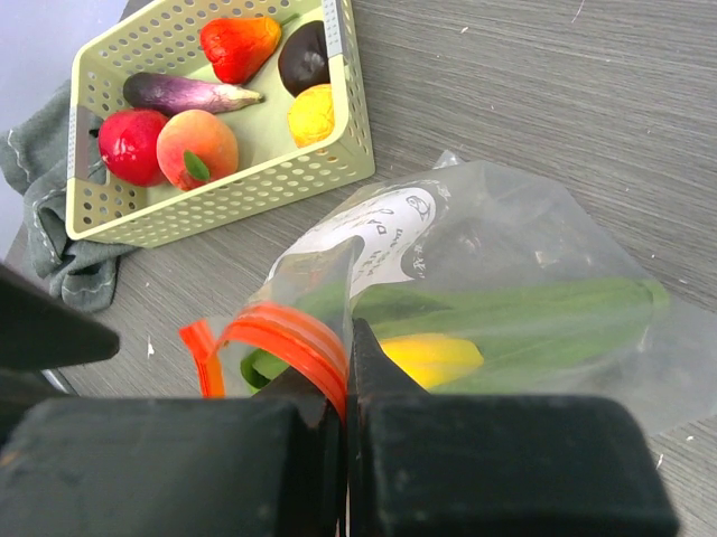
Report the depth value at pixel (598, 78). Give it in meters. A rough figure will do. ~0.30 meters.
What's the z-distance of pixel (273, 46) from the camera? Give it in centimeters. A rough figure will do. ~42 centimeters.
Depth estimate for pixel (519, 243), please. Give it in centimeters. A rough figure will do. ~31 centimeters.
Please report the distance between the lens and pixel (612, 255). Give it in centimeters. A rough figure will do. ~28 centimeters.
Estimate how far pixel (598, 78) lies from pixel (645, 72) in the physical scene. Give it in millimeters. ~27 millimeters.
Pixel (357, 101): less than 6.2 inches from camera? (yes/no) No.
